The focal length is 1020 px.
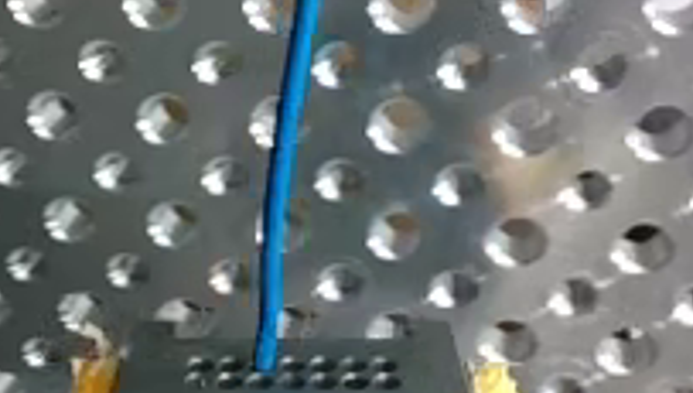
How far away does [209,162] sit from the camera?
6.97 inches

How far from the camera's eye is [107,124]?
17.7 centimetres

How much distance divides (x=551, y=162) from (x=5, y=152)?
95 millimetres

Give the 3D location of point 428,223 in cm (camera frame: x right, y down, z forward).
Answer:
(1.4, 0.5, 17.6)

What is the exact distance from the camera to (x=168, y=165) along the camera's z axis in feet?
0.585

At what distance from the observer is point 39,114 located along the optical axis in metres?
0.179

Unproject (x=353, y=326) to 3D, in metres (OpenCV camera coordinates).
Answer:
(0.001, 0.024, 0.187)

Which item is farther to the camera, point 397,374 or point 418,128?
point 418,128

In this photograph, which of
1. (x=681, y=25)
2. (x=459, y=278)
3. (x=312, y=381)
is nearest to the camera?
(x=312, y=381)

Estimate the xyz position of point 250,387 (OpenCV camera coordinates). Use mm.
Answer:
(-11, 22, 115)

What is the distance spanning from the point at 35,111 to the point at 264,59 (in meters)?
0.043

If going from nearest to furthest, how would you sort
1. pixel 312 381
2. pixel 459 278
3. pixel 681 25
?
pixel 312 381
pixel 681 25
pixel 459 278

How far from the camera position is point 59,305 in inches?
7.64

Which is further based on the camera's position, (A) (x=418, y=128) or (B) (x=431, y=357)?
(A) (x=418, y=128)

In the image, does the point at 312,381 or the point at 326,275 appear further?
the point at 326,275

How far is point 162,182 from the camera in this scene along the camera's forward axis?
180mm

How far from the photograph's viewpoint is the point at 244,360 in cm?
12.0

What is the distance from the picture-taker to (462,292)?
0.181 metres

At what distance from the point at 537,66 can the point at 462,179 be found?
0.022 metres

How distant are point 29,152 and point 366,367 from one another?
0.090 m

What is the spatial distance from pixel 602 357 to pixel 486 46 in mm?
60

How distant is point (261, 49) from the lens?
0.167 metres
